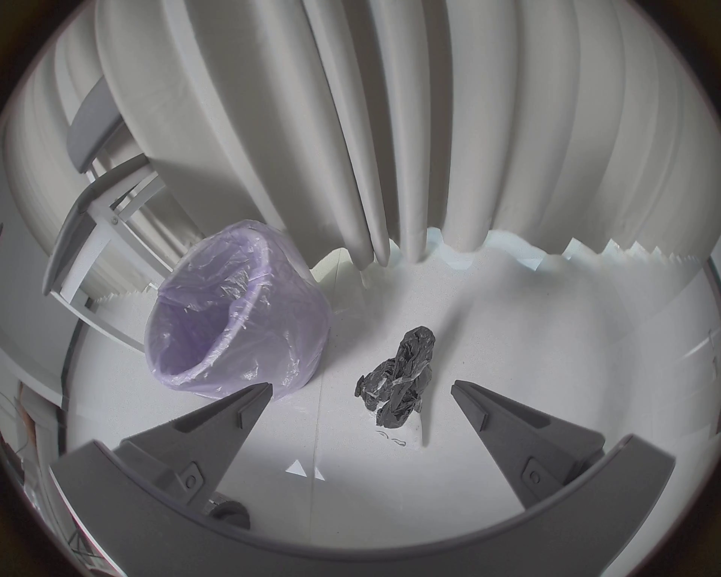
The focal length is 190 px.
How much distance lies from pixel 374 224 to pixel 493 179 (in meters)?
0.23

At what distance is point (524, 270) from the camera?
0.39m

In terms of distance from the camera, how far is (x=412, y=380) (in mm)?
179

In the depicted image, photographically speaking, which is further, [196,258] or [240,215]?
[240,215]

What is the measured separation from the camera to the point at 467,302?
37.8cm

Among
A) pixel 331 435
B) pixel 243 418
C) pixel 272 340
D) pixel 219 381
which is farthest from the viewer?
pixel 331 435

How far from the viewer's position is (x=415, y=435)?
0.26 metres

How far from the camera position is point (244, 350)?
16.0 cm

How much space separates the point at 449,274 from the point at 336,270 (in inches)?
11.32

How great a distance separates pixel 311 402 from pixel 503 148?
1.803ft

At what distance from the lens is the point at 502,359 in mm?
295

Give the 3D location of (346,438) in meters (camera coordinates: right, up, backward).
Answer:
(-0.023, -0.251, -0.276)

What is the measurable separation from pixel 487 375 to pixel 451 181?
35.4 cm

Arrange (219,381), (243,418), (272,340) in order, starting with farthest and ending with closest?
(272,340)
(219,381)
(243,418)

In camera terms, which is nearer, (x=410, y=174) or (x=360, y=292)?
(x=410, y=174)

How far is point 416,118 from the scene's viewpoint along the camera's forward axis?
7.46 inches

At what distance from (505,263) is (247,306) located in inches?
20.99

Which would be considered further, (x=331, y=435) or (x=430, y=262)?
(x=430, y=262)

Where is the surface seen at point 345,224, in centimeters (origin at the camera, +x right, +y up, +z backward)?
(-2.7, 12.0, -34.8)

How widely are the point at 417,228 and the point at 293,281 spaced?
245 millimetres

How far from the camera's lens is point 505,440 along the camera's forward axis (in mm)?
49

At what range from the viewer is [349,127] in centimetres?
19.7

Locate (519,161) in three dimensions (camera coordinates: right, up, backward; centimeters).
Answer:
(28.4, 22.7, -24.3)
